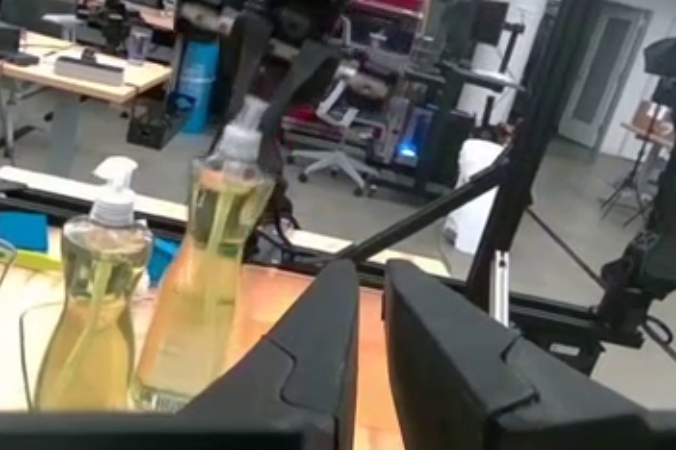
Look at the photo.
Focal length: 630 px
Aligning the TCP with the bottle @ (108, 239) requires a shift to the left.
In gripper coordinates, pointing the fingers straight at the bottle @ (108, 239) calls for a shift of 5.9 in to the left and 4.7 in down.
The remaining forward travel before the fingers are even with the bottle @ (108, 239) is 11.0 in.
